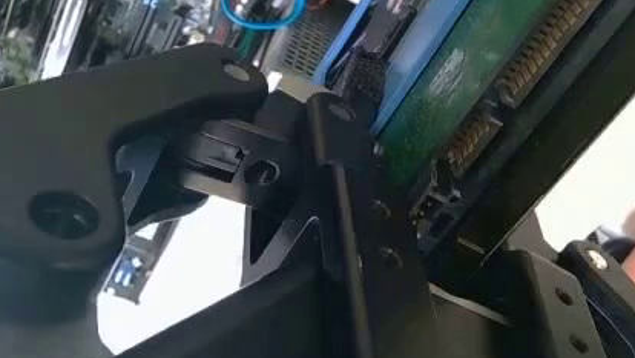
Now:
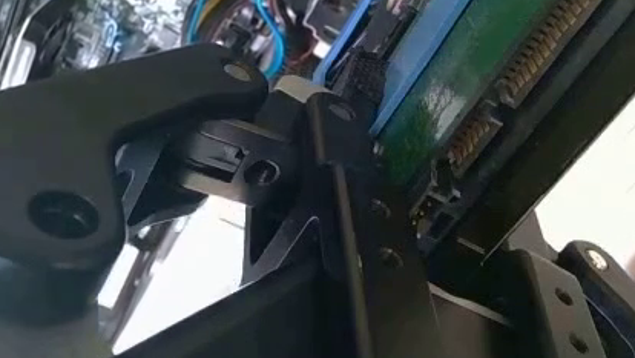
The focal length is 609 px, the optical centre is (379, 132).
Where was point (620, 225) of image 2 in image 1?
[612, 171]
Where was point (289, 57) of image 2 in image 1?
[309, 3]
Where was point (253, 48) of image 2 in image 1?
[274, 5]
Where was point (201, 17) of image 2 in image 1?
out of view
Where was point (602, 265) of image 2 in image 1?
on the gripper
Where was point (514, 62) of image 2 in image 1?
on the gripper
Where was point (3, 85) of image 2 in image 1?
[58, 33]
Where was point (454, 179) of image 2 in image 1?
moved
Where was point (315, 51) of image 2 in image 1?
out of view
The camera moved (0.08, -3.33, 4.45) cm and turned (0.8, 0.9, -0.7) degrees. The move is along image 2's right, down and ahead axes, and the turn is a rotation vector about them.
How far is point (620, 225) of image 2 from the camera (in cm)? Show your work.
Same point in image 1: (612, 171)
Lens distortion: small
Corrected for the turn = (612, 171) rotated by (-0.8, -0.9, 0.7) degrees = (601, 182)
Disparity in y = 182 - 225 = -43 px
Pixels from centre = 182 - 132 = 50 px
Depth = (focal length · move down - pixels from centre · move ahead) / disparity = (609 · (-3.33) - 50 · 4.45) / (-43) = (-2027.97 - 222.5) / (-43) = -2250.47 / (-43) = 52.3 cm
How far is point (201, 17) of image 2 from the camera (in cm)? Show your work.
Same point in image 1: out of view, so can't triangulate
Depth ≈ 31.7 cm
